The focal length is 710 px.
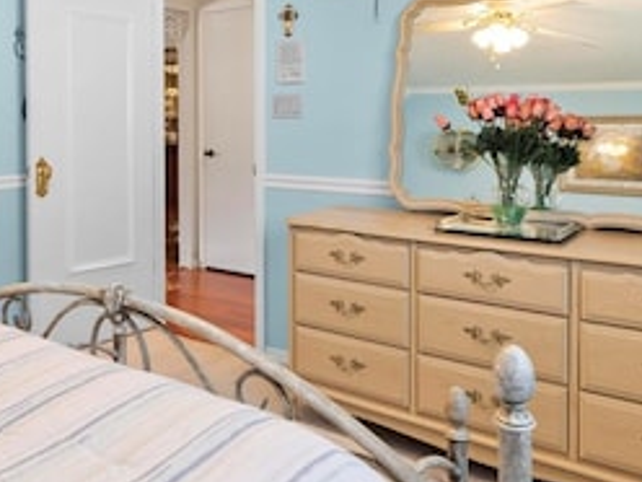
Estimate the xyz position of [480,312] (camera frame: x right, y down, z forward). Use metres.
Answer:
(0.50, 0.21, 2.44)

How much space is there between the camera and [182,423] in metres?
1.07

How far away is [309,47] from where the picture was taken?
10.7ft

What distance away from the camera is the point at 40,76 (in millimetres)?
3220

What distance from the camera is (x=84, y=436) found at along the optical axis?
104cm

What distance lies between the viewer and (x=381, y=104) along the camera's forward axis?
10.2ft

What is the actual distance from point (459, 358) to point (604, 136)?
3.07 ft

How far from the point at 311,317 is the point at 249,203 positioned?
2.78m

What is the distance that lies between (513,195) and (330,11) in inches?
50.0

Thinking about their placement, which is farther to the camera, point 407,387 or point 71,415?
point 407,387

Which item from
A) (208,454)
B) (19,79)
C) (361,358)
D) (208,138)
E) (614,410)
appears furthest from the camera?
(208,138)

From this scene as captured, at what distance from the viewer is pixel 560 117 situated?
246 cm

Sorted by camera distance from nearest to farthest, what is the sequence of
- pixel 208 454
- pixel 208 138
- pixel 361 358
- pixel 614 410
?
pixel 208 454
pixel 614 410
pixel 361 358
pixel 208 138

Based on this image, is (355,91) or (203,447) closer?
(203,447)

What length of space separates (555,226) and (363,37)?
1175 millimetres

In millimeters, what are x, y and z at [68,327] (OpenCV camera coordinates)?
(-1273, 421, 3480)

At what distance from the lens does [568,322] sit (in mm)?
2310

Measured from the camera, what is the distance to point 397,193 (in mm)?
3025

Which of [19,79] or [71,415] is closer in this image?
[71,415]

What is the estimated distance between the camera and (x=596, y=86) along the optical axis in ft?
8.57

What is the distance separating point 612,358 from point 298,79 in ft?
5.90

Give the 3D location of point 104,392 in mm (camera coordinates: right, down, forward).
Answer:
(-361, 243, 1169)

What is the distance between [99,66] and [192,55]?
213 centimetres
